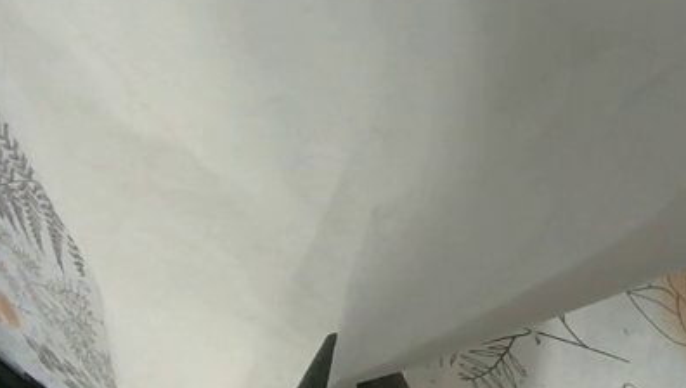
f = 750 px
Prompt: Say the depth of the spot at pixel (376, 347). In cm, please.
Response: 13 cm

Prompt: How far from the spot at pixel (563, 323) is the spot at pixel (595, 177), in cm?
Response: 5 cm

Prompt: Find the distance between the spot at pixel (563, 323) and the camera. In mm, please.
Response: 170 mm

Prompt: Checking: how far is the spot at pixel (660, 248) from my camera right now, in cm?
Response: 14 cm

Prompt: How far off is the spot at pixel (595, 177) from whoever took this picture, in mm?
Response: 139 mm

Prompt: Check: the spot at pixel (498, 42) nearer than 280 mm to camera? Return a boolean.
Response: true

